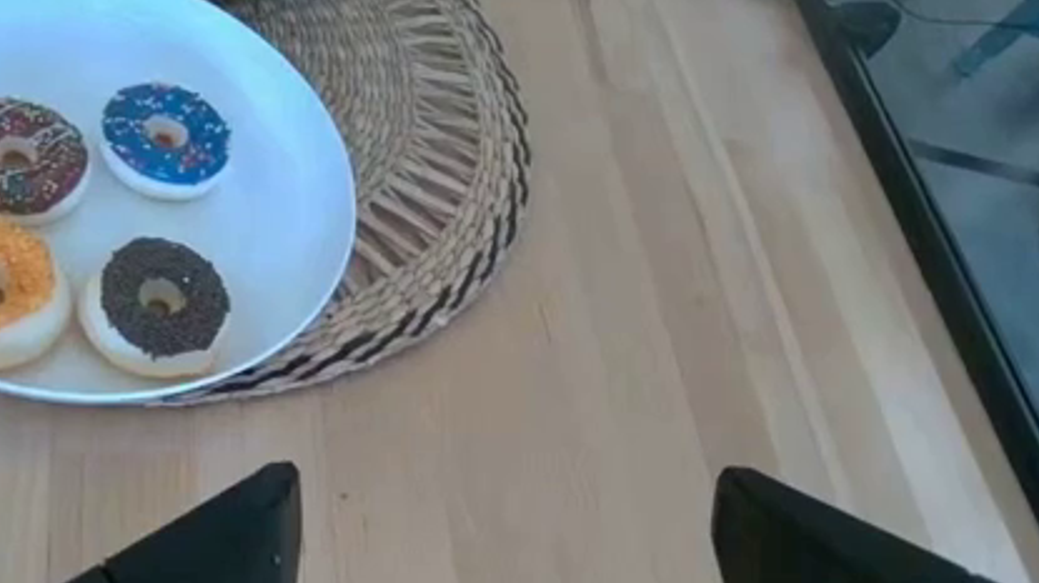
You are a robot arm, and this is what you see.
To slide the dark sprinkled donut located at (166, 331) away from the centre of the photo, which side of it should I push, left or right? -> right
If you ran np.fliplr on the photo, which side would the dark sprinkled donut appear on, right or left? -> right
